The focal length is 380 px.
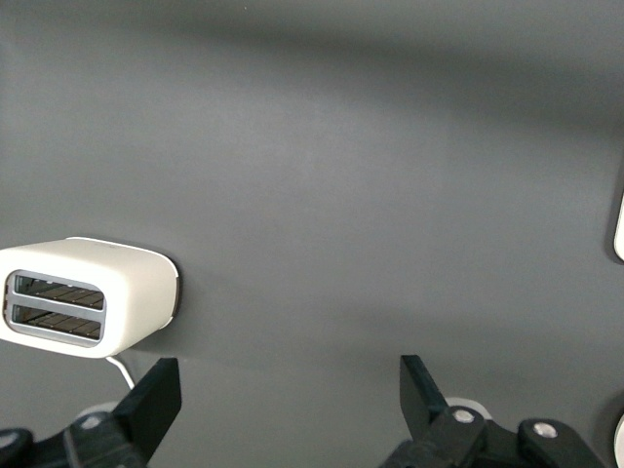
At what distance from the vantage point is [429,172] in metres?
0.596

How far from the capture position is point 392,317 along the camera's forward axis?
623 millimetres

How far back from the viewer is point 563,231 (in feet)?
1.916

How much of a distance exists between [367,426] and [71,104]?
75.2cm

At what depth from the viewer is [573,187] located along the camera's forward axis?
1.891 ft

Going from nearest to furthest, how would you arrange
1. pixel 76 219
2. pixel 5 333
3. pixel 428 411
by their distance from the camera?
pixel 428 411 < pixel 5 333 < pixel 76 219

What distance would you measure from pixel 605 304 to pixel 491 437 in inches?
25.02

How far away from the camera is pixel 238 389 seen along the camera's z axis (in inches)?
26.06

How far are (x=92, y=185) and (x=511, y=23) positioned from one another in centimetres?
72.9

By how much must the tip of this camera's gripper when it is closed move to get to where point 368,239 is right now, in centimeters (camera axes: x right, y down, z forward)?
(9.6, -6.0, 45.1)

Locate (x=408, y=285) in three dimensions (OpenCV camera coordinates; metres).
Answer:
(0.151, 0.076, 0.615)

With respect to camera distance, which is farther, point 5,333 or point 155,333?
point 155,333

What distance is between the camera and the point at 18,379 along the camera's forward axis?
70.4 cm

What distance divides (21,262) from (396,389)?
0.591 meters

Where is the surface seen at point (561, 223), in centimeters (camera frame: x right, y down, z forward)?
(38.3, -2.3, 58.3)

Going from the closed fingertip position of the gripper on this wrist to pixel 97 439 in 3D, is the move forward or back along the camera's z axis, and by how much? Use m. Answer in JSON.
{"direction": "back", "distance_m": 0.065}

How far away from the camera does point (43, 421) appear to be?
0.706 m

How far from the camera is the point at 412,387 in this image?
0.426 ft

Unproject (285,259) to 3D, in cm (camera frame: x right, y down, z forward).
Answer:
(-5.0, 3.6, 63.2)

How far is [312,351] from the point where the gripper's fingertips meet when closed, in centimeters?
49.5

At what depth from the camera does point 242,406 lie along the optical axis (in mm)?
664

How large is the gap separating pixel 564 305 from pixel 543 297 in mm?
34

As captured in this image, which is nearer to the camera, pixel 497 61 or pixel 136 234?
pixel 497 61

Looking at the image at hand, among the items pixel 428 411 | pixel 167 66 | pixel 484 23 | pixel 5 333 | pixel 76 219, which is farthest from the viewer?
pixel 76 219

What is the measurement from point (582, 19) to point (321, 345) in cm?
63.9

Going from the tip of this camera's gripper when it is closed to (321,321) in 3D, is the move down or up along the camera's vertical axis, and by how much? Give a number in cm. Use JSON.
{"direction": "down", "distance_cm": 7.7}

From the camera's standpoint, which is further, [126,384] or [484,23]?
[126,384]
